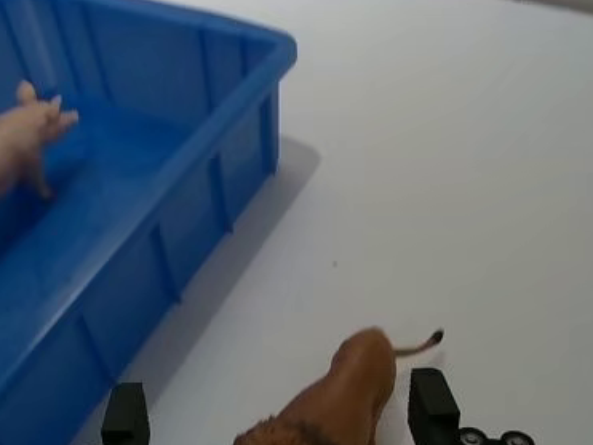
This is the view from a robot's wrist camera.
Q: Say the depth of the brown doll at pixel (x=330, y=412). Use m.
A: approximately 0.187 metres
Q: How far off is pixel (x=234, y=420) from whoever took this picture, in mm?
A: approximately 241 millimetres
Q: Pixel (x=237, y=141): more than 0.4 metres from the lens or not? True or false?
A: false
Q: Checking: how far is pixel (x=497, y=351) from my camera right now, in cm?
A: approximately 26.3 centimetres
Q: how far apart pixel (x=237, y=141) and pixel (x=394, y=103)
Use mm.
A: approximately 136 millimetres
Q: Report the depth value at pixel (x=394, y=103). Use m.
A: approximately 0.384 metres
